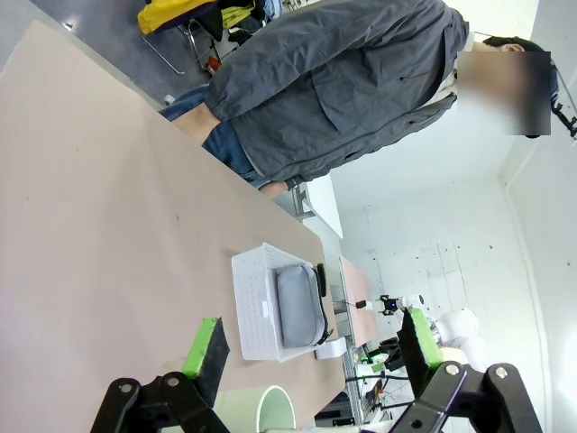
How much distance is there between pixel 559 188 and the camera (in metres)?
2.204

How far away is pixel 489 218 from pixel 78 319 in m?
3.929

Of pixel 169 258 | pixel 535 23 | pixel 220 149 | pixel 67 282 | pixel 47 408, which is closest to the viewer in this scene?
pixel 47 408

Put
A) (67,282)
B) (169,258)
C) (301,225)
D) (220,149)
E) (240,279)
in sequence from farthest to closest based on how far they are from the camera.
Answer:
(301,225) > (220,149) > (240,279) > (169,258) > (67,282)

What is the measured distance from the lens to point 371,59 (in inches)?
24.13

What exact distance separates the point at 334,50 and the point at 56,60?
0.477 metres

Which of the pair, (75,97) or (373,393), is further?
(373,393)

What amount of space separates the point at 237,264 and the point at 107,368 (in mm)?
330

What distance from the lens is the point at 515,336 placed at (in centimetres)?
277.8

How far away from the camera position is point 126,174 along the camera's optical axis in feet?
1.287

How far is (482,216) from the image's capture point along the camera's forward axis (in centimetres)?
335.9

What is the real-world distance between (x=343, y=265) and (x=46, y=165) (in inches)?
78.41

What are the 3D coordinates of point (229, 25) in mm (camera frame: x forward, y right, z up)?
(2278, -542, 1703)

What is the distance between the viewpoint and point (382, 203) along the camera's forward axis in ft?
12.853

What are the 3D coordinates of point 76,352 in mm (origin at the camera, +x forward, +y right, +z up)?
(258, -219, -120)

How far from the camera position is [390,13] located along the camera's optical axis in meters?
0.513

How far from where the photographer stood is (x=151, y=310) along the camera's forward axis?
0.379 metres

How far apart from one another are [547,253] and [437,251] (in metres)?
1.282

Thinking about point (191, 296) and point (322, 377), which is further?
point (322, 377)

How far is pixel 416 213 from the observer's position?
371.5 centimetres

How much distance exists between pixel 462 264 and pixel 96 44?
3.827 metres

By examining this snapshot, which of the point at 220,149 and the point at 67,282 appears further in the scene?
the point at 220,149

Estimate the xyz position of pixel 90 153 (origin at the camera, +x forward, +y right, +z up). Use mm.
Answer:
(336, -250, 96)
